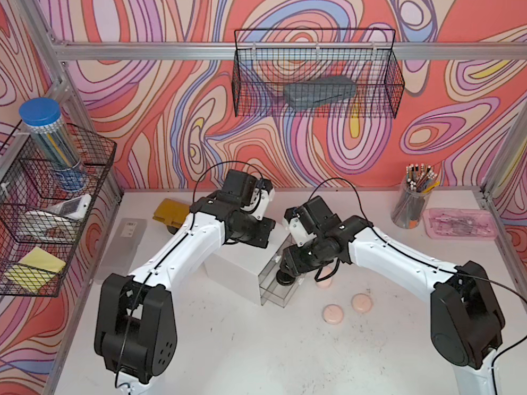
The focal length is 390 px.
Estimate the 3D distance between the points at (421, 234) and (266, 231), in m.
0.521
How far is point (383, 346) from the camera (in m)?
0.911
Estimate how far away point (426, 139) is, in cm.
113.7
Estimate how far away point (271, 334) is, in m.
0.930
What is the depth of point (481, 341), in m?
0.569
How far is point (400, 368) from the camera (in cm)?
87.6
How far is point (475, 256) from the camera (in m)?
1.095
